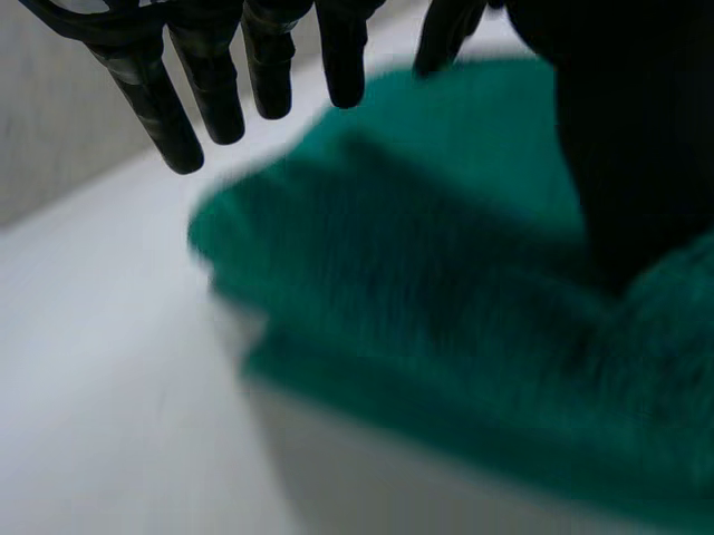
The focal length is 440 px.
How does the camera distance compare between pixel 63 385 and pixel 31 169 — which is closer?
pixel 63 385

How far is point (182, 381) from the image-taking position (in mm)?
297

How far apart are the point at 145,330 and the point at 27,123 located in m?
0.38

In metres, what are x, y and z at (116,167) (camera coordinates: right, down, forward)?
(-0.329, -0.141, 0.592)

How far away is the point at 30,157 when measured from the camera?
544 mm

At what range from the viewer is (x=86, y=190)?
1.857 feet

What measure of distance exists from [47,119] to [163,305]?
0.37 metres

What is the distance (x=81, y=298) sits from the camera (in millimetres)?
382

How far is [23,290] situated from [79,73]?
295 millimetres

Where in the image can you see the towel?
(446, 322)

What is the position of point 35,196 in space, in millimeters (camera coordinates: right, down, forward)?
(-417, -97, 561)

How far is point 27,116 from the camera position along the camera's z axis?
0.53 meters

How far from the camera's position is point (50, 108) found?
1.761 feet

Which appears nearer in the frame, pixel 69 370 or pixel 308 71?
pixel 69 370

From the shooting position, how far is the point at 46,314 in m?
0.38

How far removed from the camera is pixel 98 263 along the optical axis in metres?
0.42

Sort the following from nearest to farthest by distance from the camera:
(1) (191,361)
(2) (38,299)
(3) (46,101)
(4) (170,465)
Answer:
1. (4) (170,465)
2. (1) (191,361)
3. (2) (38,299)
4. (3) (46,101)

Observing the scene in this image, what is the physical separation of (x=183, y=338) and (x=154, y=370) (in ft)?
0.10
